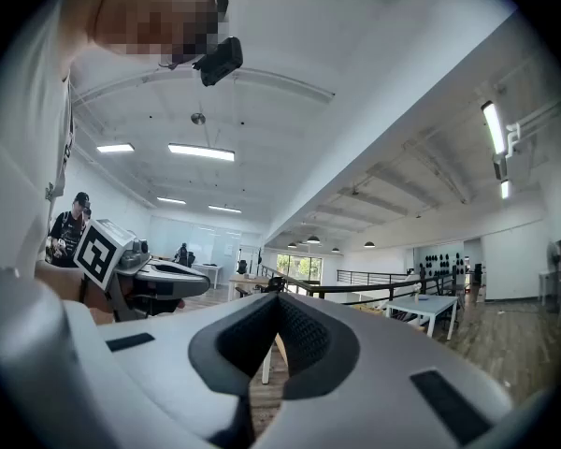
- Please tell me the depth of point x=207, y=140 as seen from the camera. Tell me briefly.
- 2.83 m, roughly.
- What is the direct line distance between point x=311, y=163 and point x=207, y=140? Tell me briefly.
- The distance is about 2.52 m.
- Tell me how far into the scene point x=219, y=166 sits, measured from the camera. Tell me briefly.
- Roughly 4.02 m from the viewpoint.
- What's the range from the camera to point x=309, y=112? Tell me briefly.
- That's 2.16 m.
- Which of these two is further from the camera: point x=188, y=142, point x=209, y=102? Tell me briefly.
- The farther one is point x=188, y=142.
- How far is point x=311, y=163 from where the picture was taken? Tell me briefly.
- 2.21 m, roughly.
